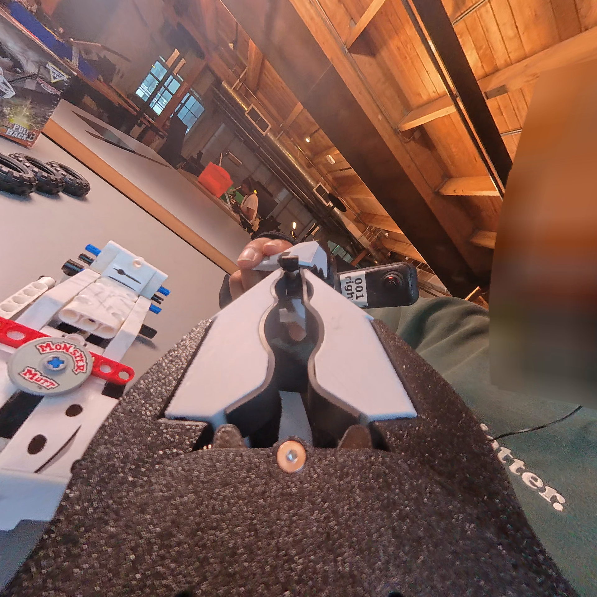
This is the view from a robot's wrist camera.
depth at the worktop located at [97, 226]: 14.8 in
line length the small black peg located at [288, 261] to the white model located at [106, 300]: 5.2 in
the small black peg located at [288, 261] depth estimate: 5.4 in
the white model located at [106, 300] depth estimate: 6.7 in
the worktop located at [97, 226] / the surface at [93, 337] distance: 12.0 in
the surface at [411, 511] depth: 1.8 in
